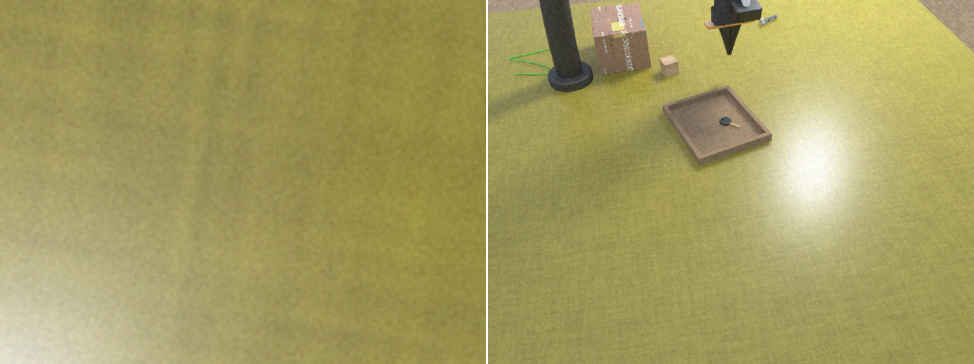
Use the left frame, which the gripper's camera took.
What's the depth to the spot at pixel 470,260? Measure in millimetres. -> around 149 millimetres
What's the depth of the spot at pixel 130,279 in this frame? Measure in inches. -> around 6.3 inches
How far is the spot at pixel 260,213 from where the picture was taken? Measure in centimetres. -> around 15.4 centimetres
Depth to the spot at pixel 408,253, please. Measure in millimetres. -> around 151 millimetres
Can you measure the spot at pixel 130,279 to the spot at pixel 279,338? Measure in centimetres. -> around 2.7 centimetres
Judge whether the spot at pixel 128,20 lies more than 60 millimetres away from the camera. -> yes
